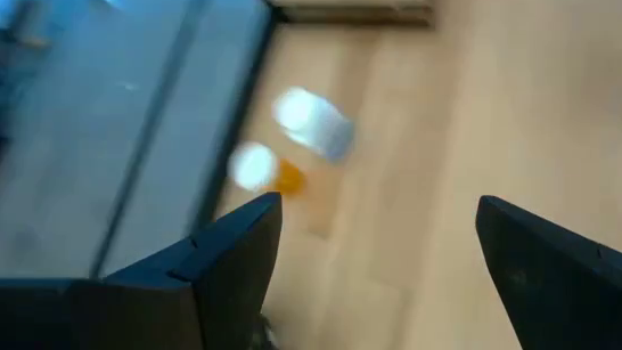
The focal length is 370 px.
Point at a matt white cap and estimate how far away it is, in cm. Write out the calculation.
Pixel: (254, 161)
Edge pixels: (236, 183), (270, 149)
Size in pixels = √((270 − 236)² + (183 − 149)²) = 48 px
True size ≈ 4.6 cm
Depth = focal length × true size / size in pixels = 370 × 4.6 / 48 = 35.5 cm
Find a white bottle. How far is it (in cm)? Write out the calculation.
Pixel: (312, 121)
Edge pixels: (301, 144), (325, 100)
Size in pixels = √((325 − 301)² + (144 − 100)²) = 50 px
True size ≈ 4.7 cm
Depth = focal length × true size / size in pixels = 370 × 4.7 / 50 = 34.8 cm
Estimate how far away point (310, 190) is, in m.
0.40
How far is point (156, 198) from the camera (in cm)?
159.2
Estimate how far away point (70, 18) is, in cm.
227.1
